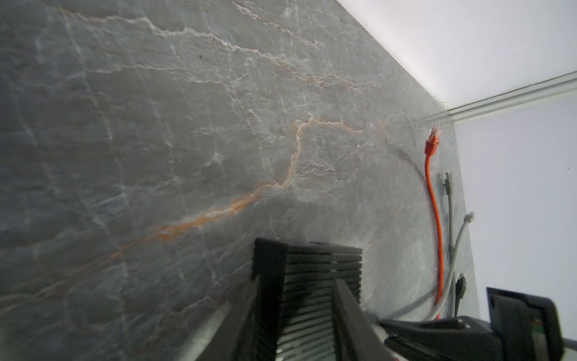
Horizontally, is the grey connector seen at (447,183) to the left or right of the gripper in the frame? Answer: right
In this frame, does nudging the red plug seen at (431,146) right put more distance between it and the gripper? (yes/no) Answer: yes
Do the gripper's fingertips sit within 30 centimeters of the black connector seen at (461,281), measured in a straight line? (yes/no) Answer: no
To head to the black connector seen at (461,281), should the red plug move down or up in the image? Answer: down
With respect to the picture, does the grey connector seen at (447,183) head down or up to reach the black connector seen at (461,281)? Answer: down
